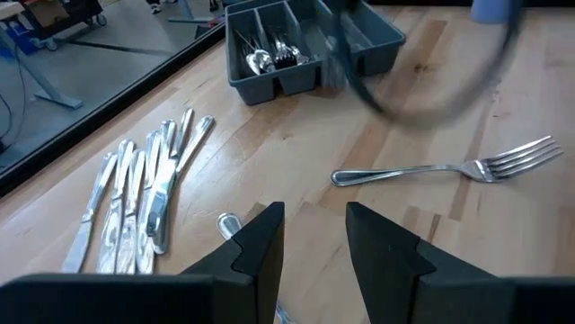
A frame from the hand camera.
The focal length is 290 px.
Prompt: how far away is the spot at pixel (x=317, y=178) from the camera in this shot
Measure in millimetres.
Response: It's 296 mm away.

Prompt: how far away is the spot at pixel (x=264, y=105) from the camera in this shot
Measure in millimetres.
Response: It's 404 mm away.

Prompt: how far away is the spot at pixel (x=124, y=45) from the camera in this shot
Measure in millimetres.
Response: It's 3122 mm away.

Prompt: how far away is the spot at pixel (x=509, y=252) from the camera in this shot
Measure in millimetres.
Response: It's 213 mm away.

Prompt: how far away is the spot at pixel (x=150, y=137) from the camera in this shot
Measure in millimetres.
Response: It's 395 mm away.

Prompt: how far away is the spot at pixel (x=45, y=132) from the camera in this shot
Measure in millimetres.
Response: It's 2106 mm away.

